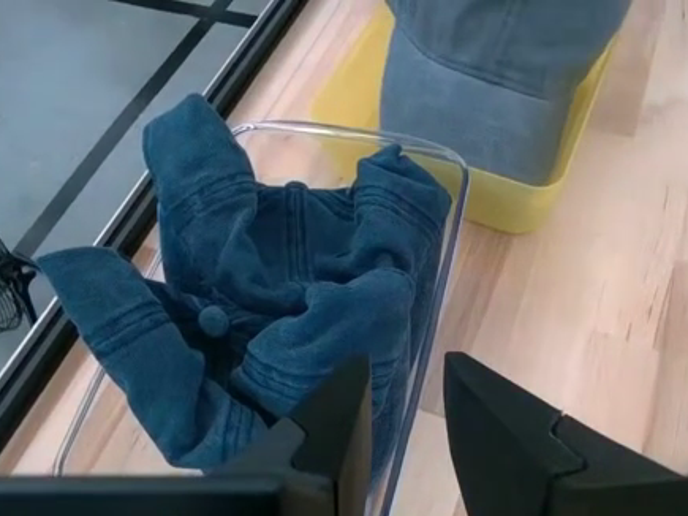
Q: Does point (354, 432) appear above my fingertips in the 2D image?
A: no
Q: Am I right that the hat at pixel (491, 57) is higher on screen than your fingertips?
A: yes
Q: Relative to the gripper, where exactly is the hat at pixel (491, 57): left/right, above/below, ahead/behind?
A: 75 mm right, 85 mm up and 279 mm forward
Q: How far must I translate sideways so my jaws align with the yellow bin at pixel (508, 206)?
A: 91 mm right
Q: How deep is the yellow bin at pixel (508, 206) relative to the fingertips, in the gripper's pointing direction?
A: 262 mm
